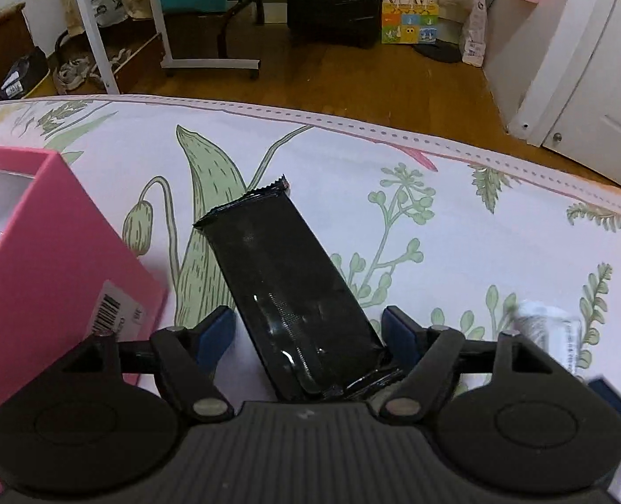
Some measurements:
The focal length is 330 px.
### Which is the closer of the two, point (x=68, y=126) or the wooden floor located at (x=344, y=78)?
Point (x=68, y=126).

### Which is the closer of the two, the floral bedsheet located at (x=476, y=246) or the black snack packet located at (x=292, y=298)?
The black snack packet.

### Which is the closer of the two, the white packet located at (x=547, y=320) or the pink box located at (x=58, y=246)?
The pink box.

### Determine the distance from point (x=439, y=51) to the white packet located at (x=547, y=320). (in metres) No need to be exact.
1.42 metres.

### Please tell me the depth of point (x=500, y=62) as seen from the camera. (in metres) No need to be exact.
0.97 metres.

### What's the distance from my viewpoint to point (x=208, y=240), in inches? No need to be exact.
7 inches.

